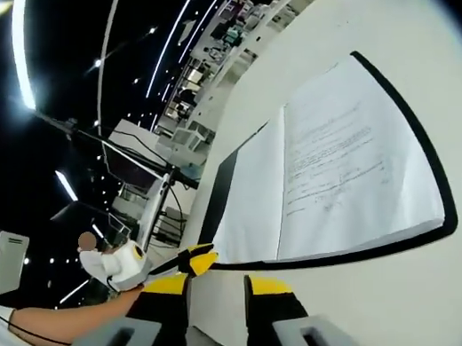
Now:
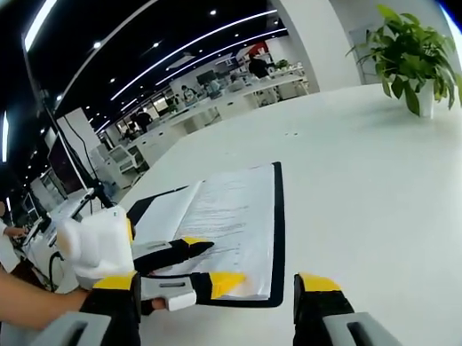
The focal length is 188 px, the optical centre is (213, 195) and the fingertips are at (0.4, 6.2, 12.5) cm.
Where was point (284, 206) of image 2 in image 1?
[396, 89]
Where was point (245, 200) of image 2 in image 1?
[350, 98]
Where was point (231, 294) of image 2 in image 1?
[396, 230]
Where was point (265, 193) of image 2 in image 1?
[367, 83]
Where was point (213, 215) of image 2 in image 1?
[321, 133]
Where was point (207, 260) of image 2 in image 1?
[344, 193]
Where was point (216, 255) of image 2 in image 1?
[354, 183]
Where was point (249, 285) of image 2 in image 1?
[419, 207]
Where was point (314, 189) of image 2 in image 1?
[412, 62]
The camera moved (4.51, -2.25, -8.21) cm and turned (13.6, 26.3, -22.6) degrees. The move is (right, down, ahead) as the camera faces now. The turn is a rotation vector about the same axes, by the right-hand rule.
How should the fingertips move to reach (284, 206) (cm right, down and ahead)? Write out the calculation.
Match in image 1: (396, 89)
Lens distortion: too large to triangulate
Depth ≈ 29.4 cm
Right of the camera ≈ 11.7 cm
Down from the camera ≈ 1.7 cm
From the fingertips = (right, down, depth) − fingertips = (11.7, 1.7, 29.4) − (0.4, 6.2, 12.5) = (11.3, -4.5, 16.9) cm
If I closed now, would that point be between the fingertips? no
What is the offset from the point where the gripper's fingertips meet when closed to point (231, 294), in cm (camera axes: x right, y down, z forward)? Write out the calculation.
Match in image 1: (396, 230)
Lens distortion: too large to triangulate
Depth ≈ 19.8 cm
Right of the camera ≈ 2.1 cm
Down from the camera ≈ 11.7 cm
From the fingertips = (right, down, depth) − fingertips = (2.1, 11.7, 19.8) − (0.4, 6.2, 12.5) = (1.7, 5.5, 7.3) cm
If I closed now, would that point be between the fingertips? no
